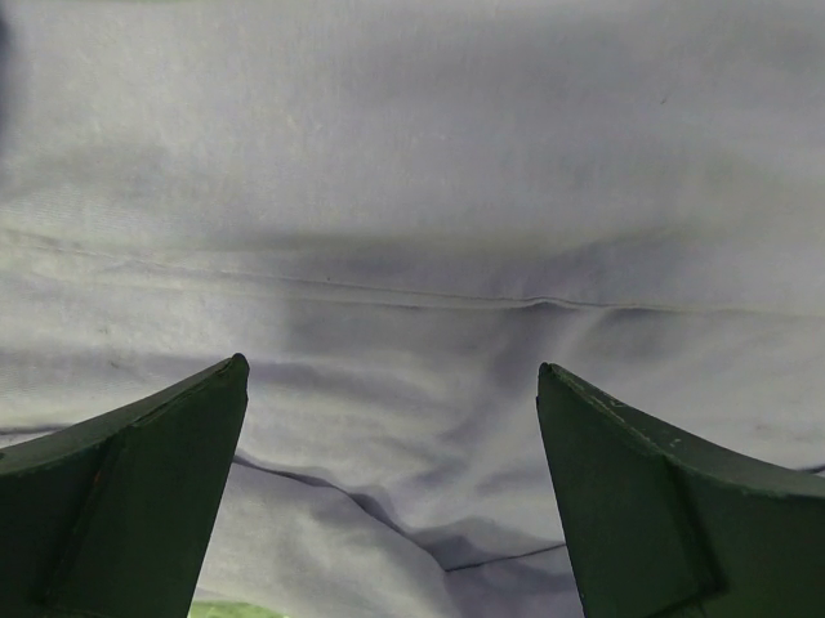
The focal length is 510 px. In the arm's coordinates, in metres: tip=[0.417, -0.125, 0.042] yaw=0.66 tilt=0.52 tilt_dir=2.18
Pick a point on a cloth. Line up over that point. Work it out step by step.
Cloth: pixel (402, 202)
Going straight down, the gripper lands at: (392, 336)
Offset right in the picture: about 0.003 m
Offset up in the picture: about 0.046 m
Picture right, in the arm's axes = (cos(yaw), sin(yaw)) = (cos(0.66), sin(0.66)) = (0.790, 0.613)
Picture up, in the arm's axes = (-sin(yaw), cos(yaw)) = (-0.613, 0.790)
Move = offset right * picture right + offset up * picture up = 0.003 * (0.790, 0.613) + 0.046 * (-0.613, 0.790) = (-0.026, 0.038) m
New position = tip + move = (0.417, -0.125) + (-0.026, 0.038) = (0.391, -0.087) m
Length of the move = sqrt((-0.026)^2 + 0.038^2) = 0.046 m
Lined up to begin with (within 0.02 m)? 0.046 >= 0.02, so no
